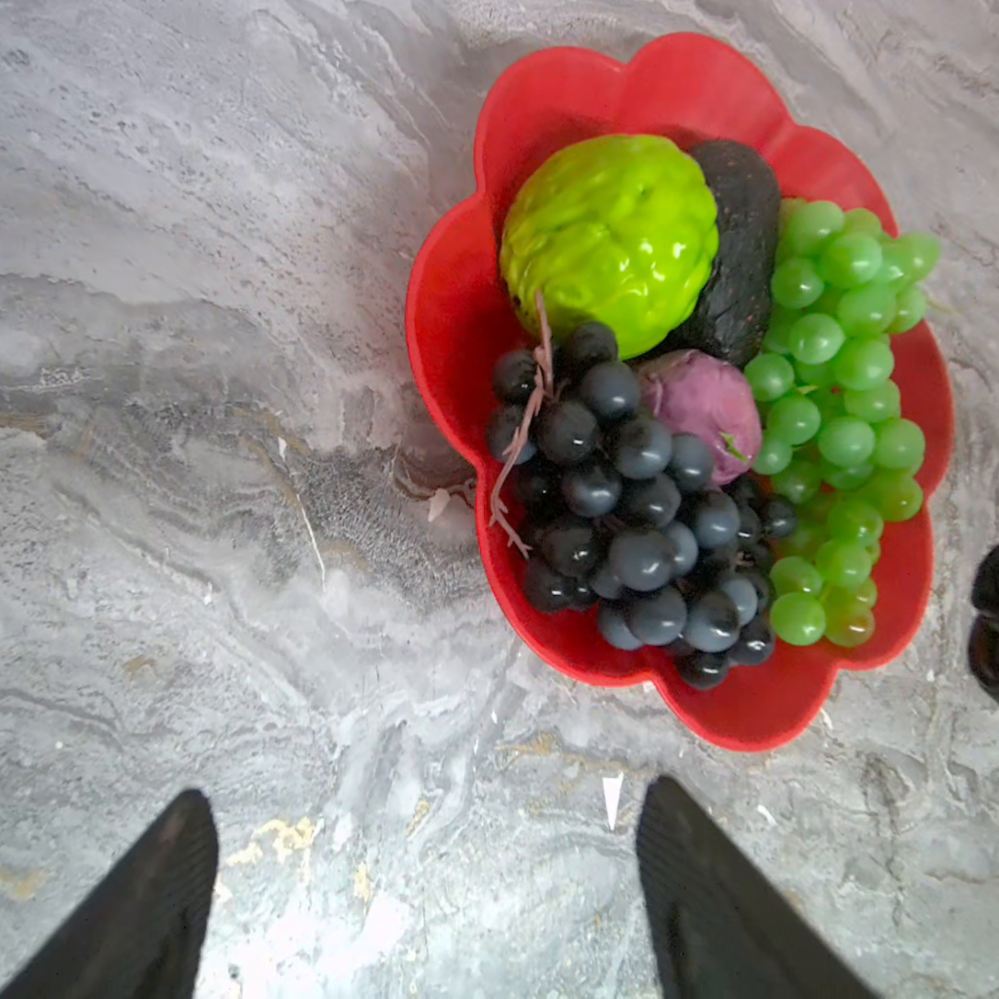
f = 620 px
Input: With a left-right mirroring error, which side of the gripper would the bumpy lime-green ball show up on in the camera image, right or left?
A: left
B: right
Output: A: left
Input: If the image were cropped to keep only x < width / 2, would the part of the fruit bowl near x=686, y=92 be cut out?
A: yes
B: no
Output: A: yes
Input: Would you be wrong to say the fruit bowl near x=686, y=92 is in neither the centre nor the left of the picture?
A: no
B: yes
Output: A: no
